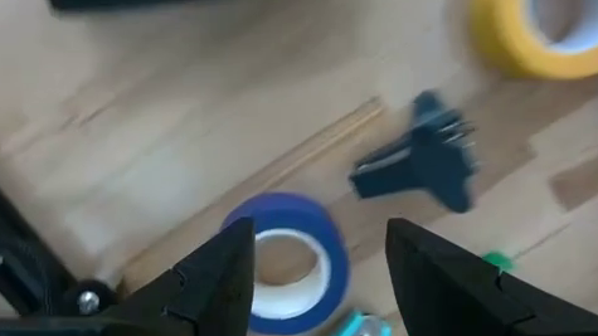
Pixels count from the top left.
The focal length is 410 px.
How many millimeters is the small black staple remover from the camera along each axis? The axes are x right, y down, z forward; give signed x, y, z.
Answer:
(52, -1, 158)
